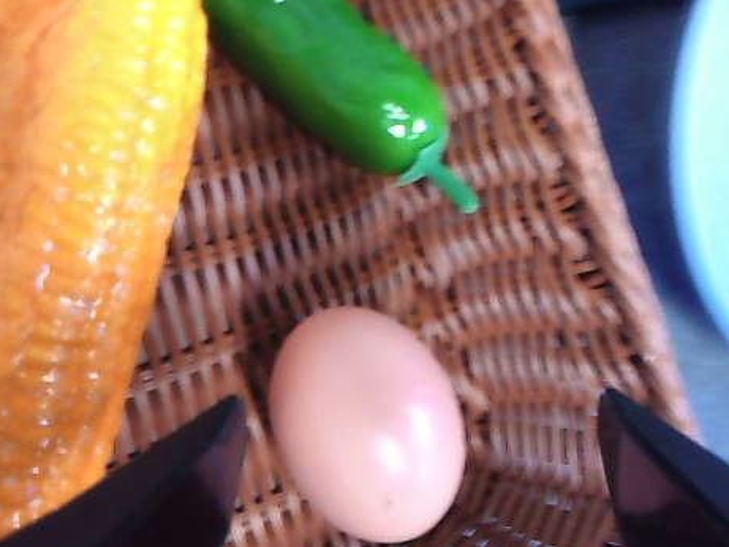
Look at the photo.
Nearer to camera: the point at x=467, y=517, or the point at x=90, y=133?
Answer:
The point at x=90, y=133.
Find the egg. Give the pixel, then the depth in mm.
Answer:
x=367, y=422, 159 mm
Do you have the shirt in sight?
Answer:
No.
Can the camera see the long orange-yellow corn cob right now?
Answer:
Yes.
